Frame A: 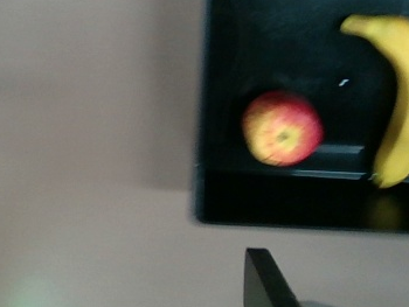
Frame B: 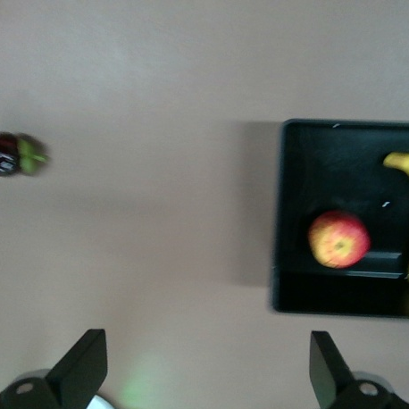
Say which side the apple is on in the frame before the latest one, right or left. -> right
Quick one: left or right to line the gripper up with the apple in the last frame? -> right
